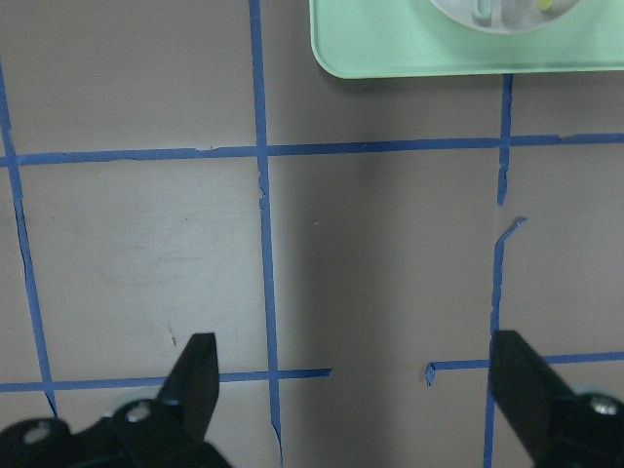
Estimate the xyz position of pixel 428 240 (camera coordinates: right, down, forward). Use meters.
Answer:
(0.110, 0.008, 0.462)

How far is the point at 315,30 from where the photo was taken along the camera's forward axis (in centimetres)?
41.4

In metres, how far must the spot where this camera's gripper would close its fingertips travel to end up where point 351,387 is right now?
0.359

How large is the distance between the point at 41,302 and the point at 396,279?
36.0 cm

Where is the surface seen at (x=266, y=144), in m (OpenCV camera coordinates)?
(-0.051, -0.083, 0.435)

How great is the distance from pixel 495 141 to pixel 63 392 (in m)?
0.512

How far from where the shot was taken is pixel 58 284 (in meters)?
0.454

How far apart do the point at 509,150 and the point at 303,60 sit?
217 mm

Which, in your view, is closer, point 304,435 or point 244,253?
point 244,253

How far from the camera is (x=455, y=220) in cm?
45.9

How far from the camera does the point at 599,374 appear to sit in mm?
503

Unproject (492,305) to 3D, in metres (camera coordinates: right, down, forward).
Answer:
(0.182, 0.077, 0.480)

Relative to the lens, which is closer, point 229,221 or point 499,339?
point 499,339

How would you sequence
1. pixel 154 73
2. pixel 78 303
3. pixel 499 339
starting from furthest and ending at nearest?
pixel 78 303 → pixel 154 73 → pixel 499 339

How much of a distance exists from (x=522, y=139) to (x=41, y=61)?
0.455 meters

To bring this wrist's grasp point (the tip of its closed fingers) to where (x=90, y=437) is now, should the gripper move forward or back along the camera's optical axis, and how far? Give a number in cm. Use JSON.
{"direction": "back", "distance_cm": 6.0}

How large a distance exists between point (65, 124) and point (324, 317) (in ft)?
1.018

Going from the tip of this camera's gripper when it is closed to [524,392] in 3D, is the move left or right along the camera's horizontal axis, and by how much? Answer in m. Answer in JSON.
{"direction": "right", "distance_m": 0.042}

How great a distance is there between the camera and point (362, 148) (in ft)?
1.444

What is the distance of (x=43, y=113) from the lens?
16.57 inches

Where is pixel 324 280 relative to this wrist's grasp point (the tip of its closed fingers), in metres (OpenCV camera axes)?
(-0.007, 0.011, 0.307)

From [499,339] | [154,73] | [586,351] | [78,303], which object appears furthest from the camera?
[586,351]

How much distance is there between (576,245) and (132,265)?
0.452 metres

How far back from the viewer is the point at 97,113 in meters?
0.423

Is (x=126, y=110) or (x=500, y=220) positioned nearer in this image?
(x=126, y=110)

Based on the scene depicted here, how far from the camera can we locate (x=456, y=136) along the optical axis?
44.1 centimetres

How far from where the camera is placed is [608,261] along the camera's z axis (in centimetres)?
47.5
